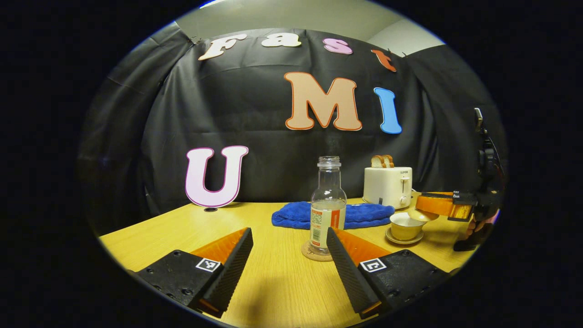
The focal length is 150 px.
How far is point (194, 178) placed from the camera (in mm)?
499

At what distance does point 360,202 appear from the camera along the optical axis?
0.541 metres

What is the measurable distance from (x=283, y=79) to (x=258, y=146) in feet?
1.181

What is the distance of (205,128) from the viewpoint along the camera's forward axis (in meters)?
0.551

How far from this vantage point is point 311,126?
0.568 m

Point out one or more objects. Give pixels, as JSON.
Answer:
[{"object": "teacup", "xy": [406, 225]}, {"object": "water bottle", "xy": [328, 205]}]

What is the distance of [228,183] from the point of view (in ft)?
1.724

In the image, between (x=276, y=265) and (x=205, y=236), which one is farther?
(x=205, y=236)

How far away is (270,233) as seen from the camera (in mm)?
308

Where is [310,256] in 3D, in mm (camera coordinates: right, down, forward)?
(33, 173, 204)

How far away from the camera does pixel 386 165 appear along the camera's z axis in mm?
448

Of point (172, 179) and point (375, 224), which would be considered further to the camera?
point (172, 179)

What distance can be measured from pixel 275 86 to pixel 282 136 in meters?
0.264

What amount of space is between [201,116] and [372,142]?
2.636 ft

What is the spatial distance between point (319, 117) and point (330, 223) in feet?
1.639

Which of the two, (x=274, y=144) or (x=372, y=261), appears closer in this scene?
(x=372, y=261)

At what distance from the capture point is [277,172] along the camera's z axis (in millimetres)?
588

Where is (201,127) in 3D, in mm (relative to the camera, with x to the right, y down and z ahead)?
(-408, -205, 548)
